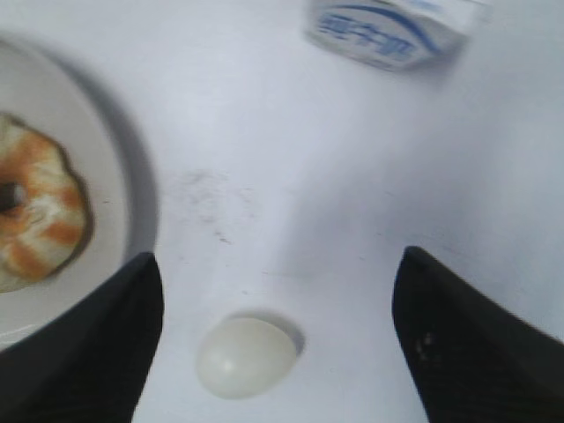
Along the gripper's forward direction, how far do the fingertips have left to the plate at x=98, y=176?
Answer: 15.5 centimeters
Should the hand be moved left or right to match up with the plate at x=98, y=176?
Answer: Left
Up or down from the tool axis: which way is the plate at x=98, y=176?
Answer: Down
